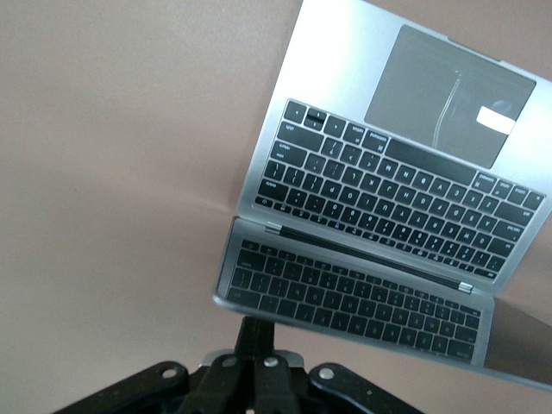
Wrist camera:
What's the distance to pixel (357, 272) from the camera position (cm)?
About 33.1 centimeters.

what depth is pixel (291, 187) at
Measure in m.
About 0.318 meters.

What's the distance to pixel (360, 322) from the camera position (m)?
About 0.295 meters.

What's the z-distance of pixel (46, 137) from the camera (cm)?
About 30.0 centimeters.

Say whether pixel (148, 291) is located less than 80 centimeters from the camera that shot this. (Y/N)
Y.

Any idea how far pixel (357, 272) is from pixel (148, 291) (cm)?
About 21.8 centimeters.

